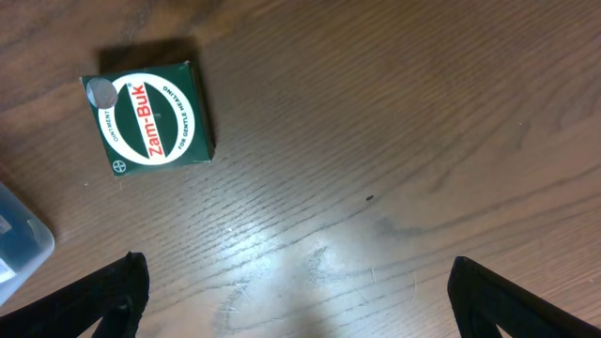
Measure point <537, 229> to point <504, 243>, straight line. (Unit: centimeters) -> Straight-line distance, point <537, 229> to point <504, 243>: 3.3 cm.
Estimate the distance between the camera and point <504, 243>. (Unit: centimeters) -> Relative to the camera, point <504, 243> sits at a depth of 28.4 cm.
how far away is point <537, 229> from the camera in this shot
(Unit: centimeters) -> The scene depth at point <537, 229> is 28.3 cm.
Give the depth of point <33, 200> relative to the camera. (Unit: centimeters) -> From where the picture was taken, point <33, 200> is about 21.6 cm away.
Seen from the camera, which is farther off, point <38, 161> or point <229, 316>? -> Between point <38, 161> and point <229, 316>, the object deeper in the scene is point <229, 316>.
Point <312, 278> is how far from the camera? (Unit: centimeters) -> Judging by eye, point <312, 278> is 26.9 cm from the camera.
